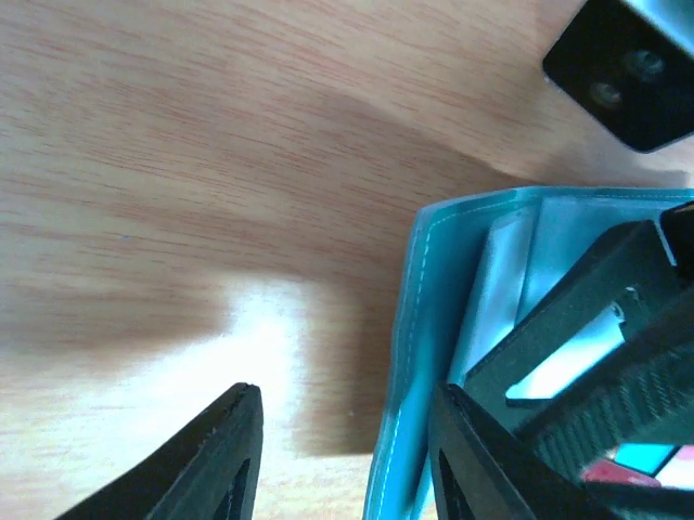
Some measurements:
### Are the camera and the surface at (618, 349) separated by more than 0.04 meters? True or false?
true

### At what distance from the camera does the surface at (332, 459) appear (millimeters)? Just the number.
142

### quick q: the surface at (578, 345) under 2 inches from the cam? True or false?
false

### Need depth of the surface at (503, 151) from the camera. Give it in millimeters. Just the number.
131

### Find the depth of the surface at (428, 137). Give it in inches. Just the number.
4.7

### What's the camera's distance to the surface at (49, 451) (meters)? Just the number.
0.106

